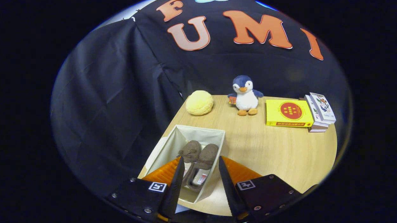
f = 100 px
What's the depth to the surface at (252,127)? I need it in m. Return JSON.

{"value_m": 0.454}

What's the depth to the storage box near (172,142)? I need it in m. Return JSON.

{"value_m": 0.369}

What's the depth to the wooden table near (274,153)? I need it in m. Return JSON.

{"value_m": 0.318}

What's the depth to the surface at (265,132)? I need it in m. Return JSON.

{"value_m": 0.408}

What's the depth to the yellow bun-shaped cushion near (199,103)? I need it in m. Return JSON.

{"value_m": 0.564}

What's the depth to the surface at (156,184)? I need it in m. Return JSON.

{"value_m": 0.062}

